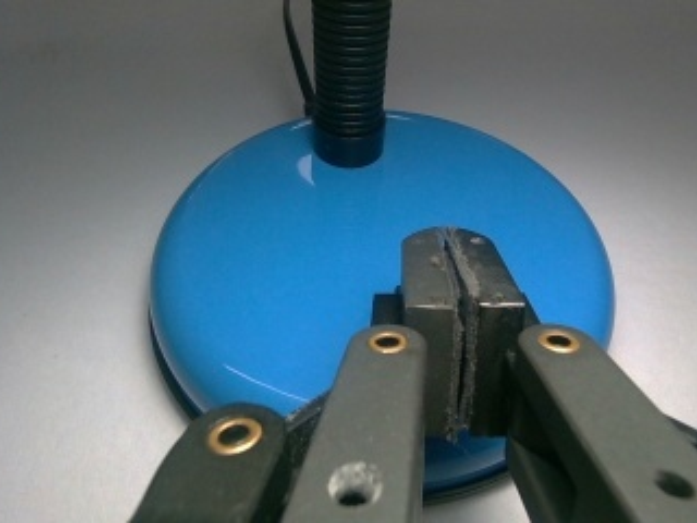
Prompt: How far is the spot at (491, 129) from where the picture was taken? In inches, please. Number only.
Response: 8.6

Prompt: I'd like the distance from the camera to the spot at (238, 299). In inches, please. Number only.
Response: 4.8

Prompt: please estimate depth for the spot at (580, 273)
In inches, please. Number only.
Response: 5.0

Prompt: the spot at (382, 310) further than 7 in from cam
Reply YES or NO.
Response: NO

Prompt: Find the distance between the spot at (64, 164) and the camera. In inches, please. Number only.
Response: 7.9

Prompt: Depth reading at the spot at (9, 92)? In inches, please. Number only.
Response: 9.3

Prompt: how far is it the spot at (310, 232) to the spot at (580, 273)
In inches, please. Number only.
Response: 3.0

